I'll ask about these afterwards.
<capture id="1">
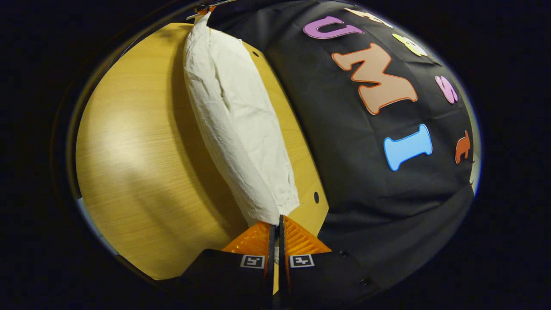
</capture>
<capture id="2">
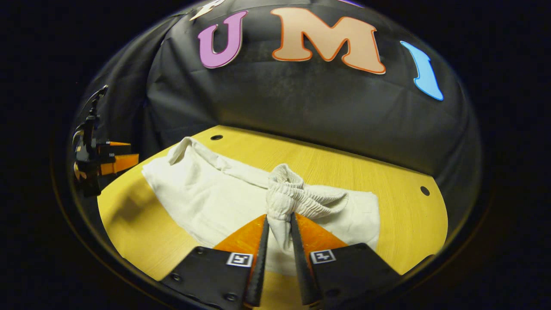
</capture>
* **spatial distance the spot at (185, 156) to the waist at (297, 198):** 14.0 in
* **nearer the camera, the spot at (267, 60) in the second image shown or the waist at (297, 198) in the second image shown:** The waist at (297, 198) in the second image shown
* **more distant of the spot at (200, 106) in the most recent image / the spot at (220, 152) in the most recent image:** The spot at (200, 106) in the most recent image
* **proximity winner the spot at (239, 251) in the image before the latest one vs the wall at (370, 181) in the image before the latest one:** The spot at (239, 251) in the image before the latest one
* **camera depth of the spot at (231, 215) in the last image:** 8.7 in
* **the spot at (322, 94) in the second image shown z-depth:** 14.9 in
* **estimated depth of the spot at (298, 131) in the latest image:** 20.0 in
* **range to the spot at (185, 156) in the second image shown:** 13.6 in
